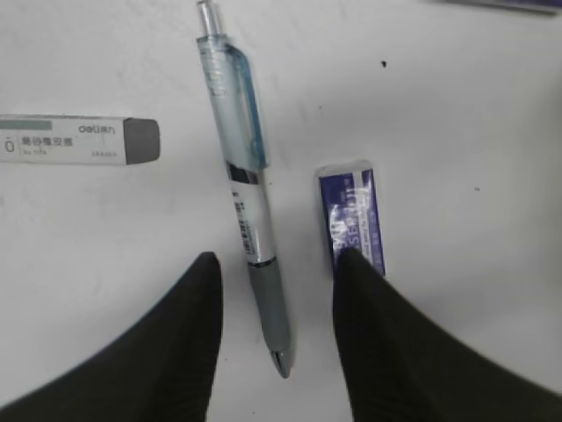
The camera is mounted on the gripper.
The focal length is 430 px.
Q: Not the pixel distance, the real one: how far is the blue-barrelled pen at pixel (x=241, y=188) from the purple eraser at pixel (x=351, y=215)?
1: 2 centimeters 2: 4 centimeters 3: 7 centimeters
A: 2
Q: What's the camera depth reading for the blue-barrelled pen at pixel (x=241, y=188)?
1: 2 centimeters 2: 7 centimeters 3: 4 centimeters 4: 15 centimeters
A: 4
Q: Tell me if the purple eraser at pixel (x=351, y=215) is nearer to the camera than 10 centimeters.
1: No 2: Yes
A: 1
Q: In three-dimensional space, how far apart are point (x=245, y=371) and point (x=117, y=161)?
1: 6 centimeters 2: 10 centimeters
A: 2
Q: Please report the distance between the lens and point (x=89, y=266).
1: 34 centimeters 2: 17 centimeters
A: 2
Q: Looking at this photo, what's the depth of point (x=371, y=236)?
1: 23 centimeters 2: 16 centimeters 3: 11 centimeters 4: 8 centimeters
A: 2
